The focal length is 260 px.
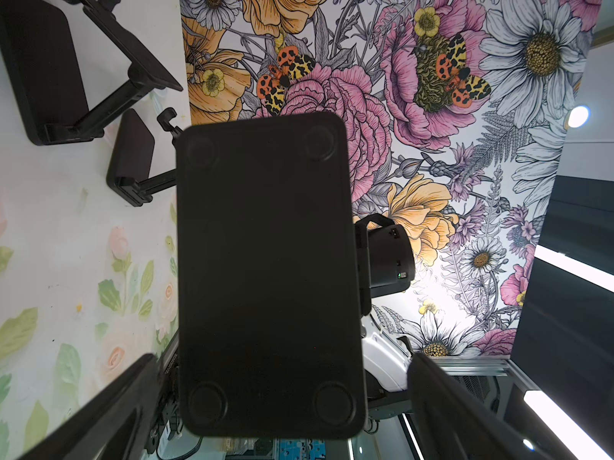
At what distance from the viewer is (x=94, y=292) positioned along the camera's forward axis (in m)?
0.277

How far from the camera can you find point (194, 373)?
0.302ft

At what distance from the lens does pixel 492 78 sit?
2.159 ft

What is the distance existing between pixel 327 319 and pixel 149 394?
0.065m

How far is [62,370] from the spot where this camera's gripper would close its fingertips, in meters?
0.285

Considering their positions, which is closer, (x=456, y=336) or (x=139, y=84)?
(x=139, y=84)

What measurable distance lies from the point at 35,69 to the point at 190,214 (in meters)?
0.255

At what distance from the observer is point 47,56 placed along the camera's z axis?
214 millimetres

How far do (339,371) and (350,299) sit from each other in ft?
0.077

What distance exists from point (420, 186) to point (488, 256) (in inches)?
11.94

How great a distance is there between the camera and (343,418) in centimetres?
9.2

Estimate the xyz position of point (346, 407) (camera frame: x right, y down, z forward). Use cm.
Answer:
(1.3, 5.7, 9.2)

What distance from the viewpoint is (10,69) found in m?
0.186

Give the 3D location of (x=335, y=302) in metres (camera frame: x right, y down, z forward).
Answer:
(0.010, 0.024, 0.093)

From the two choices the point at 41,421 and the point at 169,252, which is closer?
the point at 41,421

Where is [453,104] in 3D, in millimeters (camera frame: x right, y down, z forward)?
(360, -294, 667)

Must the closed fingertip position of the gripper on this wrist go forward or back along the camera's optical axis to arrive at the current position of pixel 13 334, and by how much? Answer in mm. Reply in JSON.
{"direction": "forward", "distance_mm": 96}

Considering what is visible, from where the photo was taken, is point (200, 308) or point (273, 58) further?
point (273, 58)

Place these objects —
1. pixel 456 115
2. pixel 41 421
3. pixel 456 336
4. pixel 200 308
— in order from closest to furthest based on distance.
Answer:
pixel 200 308 → pixel 41 421 → pixel 456 115 → pixel 456 336

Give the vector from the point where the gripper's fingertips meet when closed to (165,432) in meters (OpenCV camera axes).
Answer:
(-0.242, 0.287, 0.349)

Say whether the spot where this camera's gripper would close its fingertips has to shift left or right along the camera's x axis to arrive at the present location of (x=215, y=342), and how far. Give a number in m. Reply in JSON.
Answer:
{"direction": "left", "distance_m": 0.026}

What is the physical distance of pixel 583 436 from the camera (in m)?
0.675

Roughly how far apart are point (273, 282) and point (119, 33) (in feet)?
0.846

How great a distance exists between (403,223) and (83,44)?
0.726 m

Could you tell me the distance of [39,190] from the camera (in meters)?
0.212

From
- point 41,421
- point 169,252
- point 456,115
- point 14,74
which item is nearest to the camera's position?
point 14,74

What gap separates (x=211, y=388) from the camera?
0.092m
